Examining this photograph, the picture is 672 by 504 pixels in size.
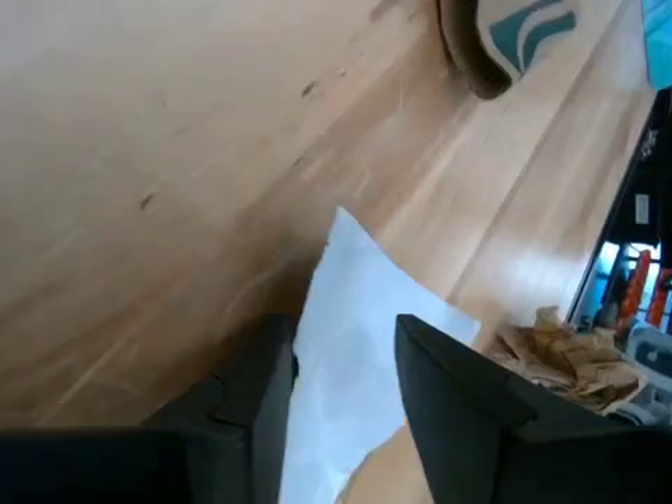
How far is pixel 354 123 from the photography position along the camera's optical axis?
12.1 cm

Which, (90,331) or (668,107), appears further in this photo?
(668,107)

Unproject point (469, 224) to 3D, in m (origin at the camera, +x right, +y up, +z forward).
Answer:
(0.052, 0.011, 0.181)

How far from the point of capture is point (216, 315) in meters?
0.09

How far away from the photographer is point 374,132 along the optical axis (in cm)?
12.8

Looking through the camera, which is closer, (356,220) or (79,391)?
(79,391)

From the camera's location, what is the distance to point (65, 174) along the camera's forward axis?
68mm

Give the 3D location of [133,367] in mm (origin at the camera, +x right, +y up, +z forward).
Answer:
(-37, -21, 81)

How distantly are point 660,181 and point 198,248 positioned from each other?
0.62m

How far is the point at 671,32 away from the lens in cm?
38.1

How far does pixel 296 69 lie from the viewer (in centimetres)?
10.3

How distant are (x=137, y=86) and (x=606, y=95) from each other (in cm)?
33.2

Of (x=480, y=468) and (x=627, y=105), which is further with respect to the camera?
(x=627, y=105)

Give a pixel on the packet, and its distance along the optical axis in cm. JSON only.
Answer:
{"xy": [366, 303], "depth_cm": 12.5}

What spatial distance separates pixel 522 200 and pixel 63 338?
0.20 m

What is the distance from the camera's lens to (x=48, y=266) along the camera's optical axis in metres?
0.07

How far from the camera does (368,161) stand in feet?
0.42

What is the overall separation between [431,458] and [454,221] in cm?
10.4
